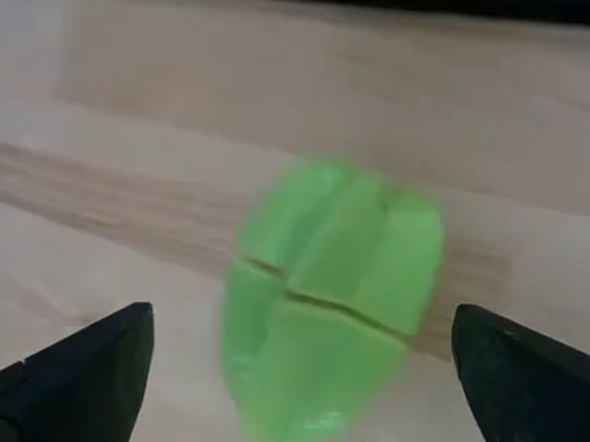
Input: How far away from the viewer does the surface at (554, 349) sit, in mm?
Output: Estimated at 81 millimetres.
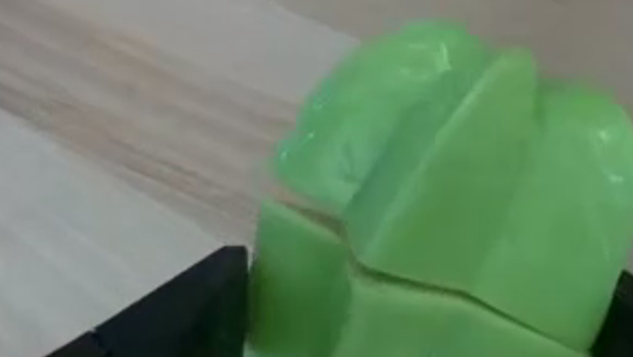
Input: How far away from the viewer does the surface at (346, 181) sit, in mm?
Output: Estimated at 95 millimetres.
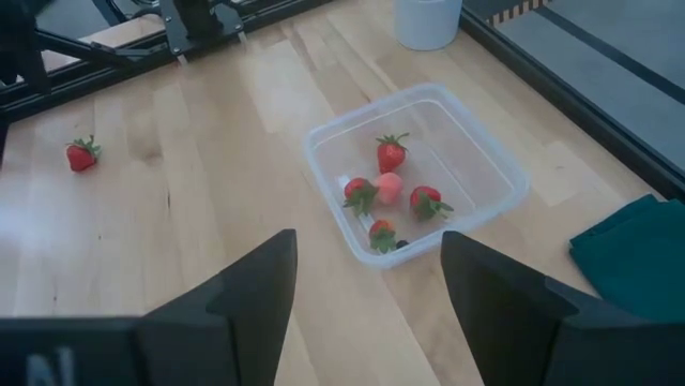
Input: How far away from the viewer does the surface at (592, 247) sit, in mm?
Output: Estimated at 308 millimetres.
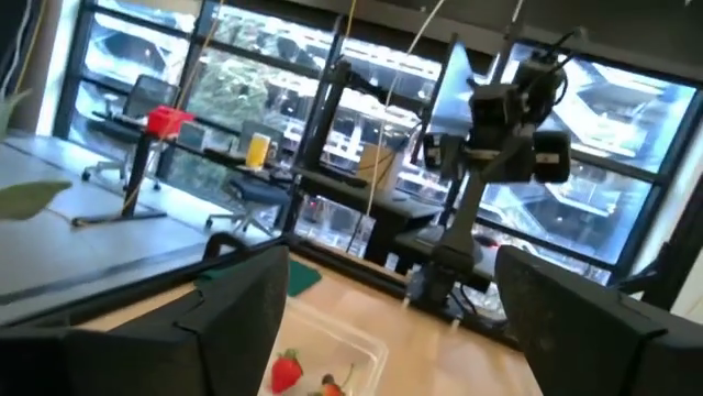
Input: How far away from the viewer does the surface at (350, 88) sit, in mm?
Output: Estimated at 1232 millimetres.
